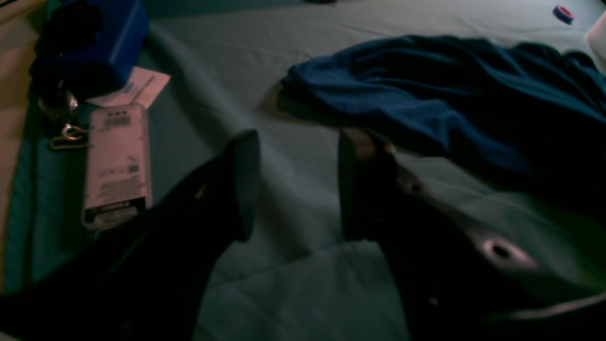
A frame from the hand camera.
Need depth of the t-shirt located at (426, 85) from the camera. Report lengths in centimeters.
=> 33.4 cm, roughly.
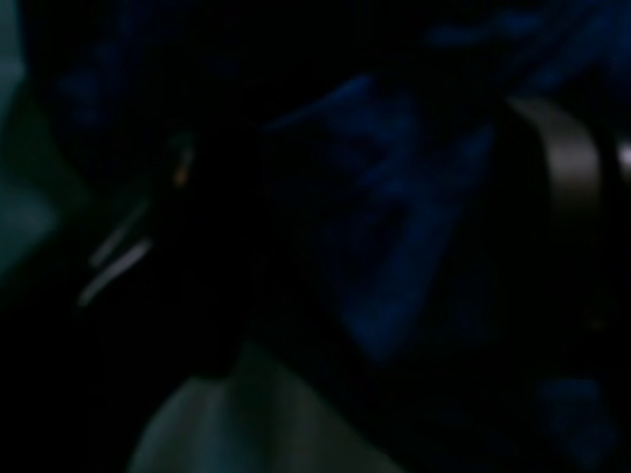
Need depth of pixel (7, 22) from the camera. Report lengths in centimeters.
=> 14.1 cm, roughly.
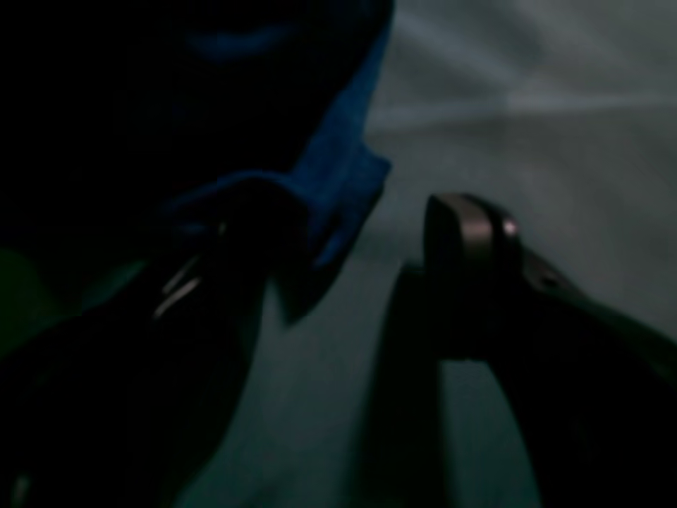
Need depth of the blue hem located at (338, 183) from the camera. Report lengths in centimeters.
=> 11.1 cm, roughly.
